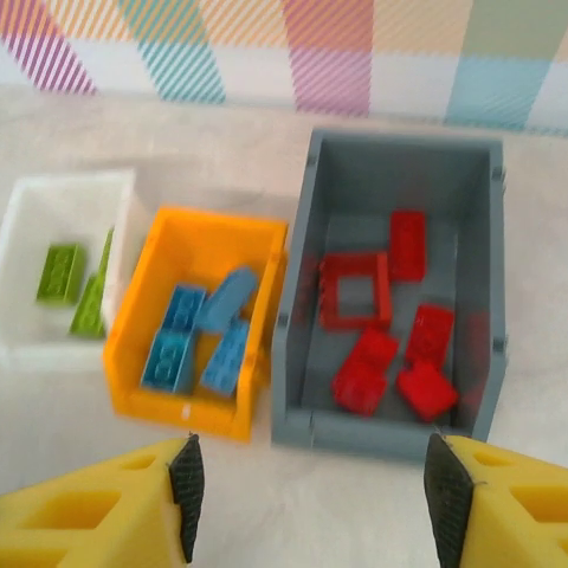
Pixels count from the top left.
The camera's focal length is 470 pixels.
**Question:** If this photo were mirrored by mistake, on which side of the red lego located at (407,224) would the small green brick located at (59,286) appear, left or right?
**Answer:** Right.

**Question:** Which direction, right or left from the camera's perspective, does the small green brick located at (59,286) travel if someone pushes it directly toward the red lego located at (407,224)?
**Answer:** Right.

